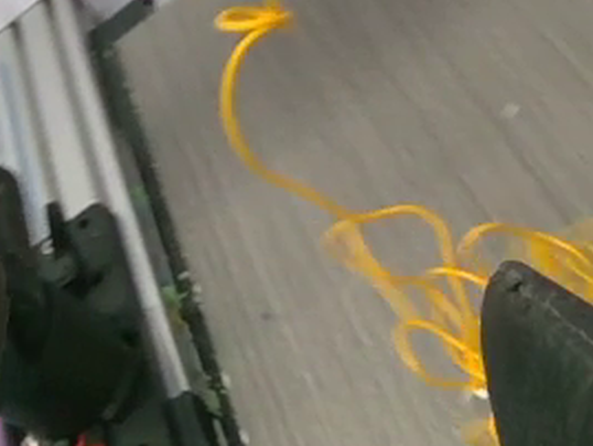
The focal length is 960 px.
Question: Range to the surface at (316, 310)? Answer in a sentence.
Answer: In camera coordinates, the surface at (316, 310) has a depth of 42.0 centimeters.

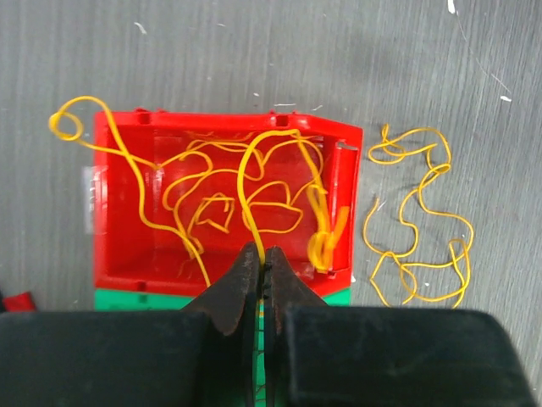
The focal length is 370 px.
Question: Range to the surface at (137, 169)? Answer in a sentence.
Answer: In camera coordinates, the surface at (137, 169) has a depth of 27.6 centimeters.

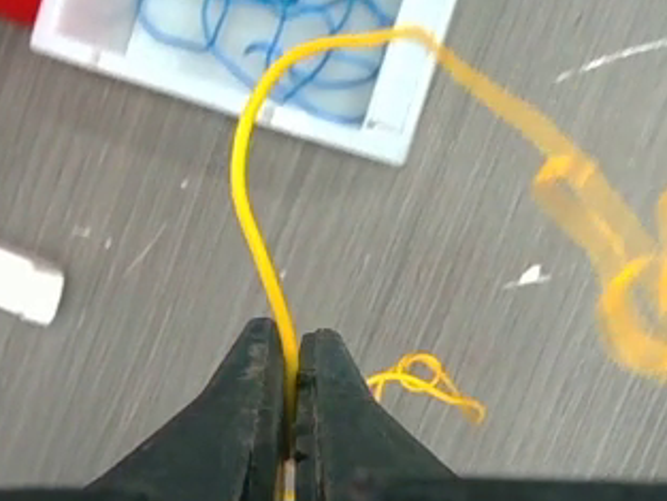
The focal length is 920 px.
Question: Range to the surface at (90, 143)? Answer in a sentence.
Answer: In camera coordinates, the surface at (90, 143) has a depth of 51.1 centimeters.

